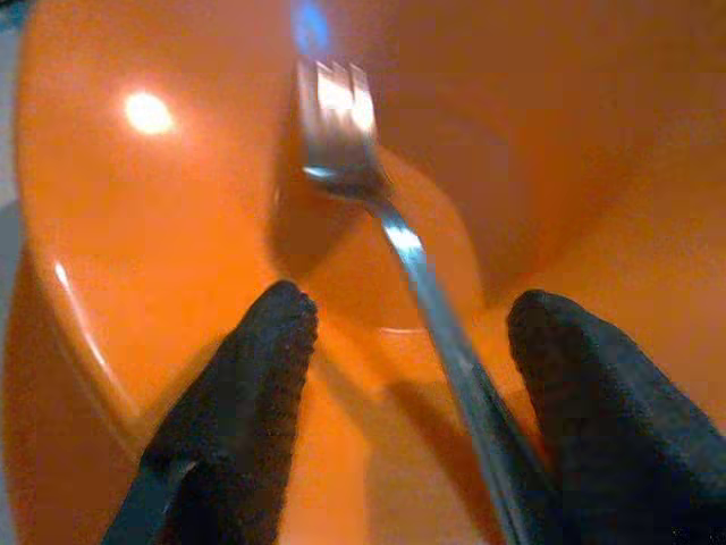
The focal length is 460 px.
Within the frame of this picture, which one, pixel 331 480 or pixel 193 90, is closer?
pixel 331 480

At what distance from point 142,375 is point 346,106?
99mm

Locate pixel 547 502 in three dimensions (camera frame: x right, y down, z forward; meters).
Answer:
(0.029, 0.036, 0.073)

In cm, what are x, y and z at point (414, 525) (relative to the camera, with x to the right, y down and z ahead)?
(0.8, 4.3, 7.9)

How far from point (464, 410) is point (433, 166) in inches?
3.86

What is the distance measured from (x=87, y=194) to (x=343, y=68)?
3.73 inches

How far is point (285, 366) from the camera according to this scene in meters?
0.078

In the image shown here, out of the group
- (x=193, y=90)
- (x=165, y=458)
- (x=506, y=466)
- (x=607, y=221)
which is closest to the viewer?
(x=165, y=458)

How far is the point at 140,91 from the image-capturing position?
0.353 feet

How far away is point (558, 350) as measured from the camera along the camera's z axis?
0.082m

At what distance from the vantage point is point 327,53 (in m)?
0.148

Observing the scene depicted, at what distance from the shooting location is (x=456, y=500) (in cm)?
8.7

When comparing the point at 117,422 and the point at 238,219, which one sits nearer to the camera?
the point at 117,422

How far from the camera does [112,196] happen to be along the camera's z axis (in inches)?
3.72

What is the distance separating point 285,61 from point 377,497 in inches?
4.94

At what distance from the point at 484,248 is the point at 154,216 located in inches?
4.11

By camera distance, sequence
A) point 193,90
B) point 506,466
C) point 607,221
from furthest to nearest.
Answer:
1. point 607,221
2. point 193,90
3. point 506,466

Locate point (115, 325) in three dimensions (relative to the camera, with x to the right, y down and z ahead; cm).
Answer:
(-4.5, 0.8, 8.1)

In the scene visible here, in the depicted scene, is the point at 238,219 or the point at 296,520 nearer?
the point at 296,520

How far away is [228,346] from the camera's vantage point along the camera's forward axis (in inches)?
2.95

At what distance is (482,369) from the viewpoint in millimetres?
97

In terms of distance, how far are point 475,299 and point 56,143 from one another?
0.387 ft

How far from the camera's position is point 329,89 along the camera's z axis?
0.139 metres
